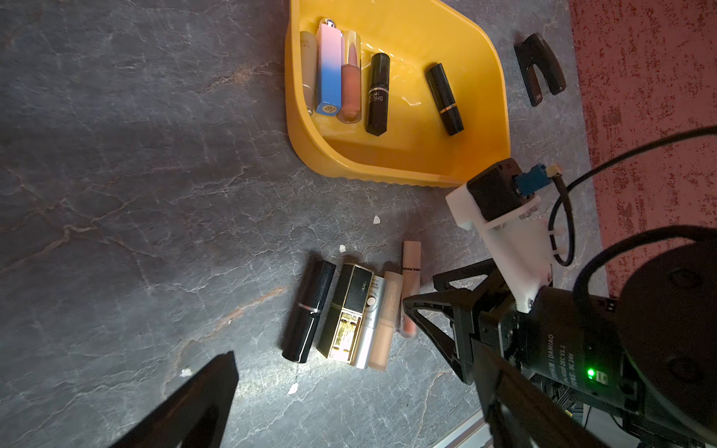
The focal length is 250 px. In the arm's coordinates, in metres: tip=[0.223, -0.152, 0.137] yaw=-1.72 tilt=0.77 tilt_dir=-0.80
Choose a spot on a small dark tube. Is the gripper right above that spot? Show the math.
Small dark tube: pixel (300, 336)
Going straight down, the gripper lands at: (275, 306)
Gap right in the picture ≈ 0.017 m
Gap up in the picture ≈ -0.022 m
Picture right, in the arm's axes = (cos(yaw), sin(yaw)) = (cos(-1.72), sin(-1.72)) = (-0.149, -0.989)
Picture up, in the arm's axes = (-sin(yaw), cos(yaw)) = (0.989, -0.149)
Move = gap right * picture right + gap up * picture up = 0.017 * (-0.149, -0.989) + (-0.022) * (0.989, -0.149) = (-0.024, -0.014) m
Target = tip + move = (0.223, -0.152) + (-0.024, -0.014) = (0.199, -0.166) m
Distance to move = sqrt((-0.024)^2 + (-0.014)^2) = 0.028 m
Lined up (within 0.02 m)? 0.028 >= 0.02, so no
